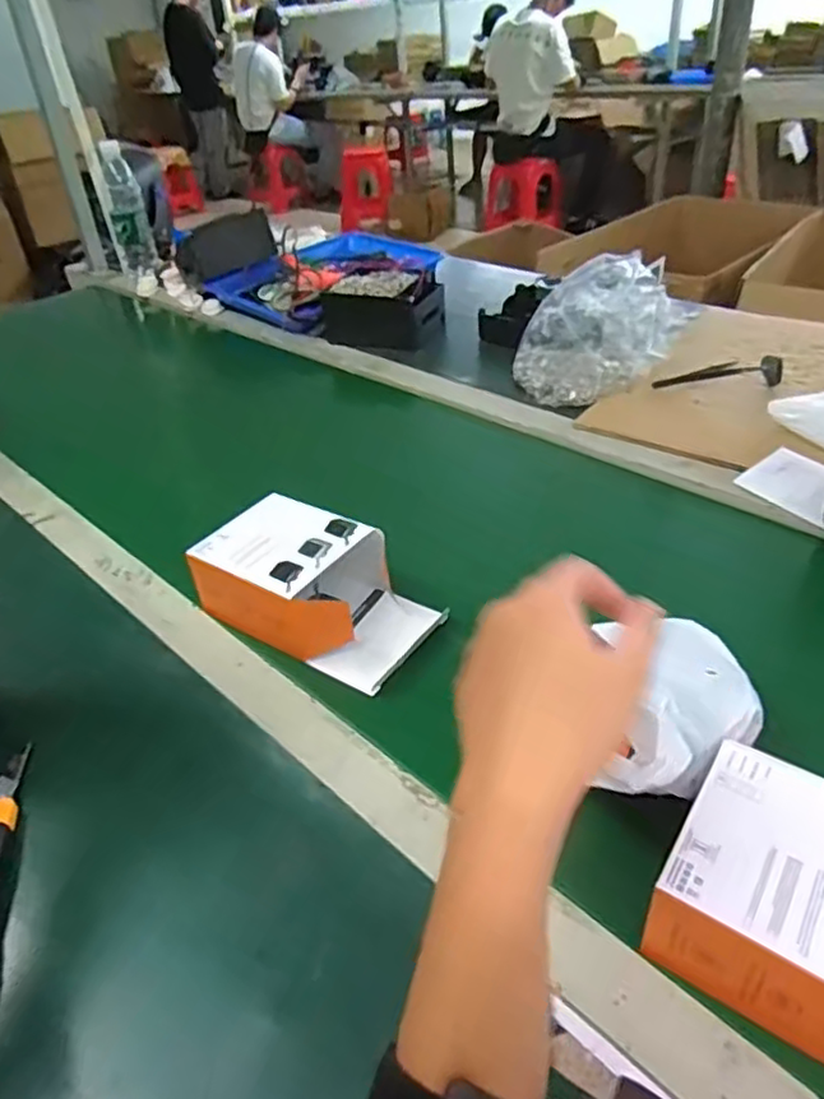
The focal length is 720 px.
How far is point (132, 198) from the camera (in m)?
1.330
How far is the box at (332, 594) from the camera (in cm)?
56.2
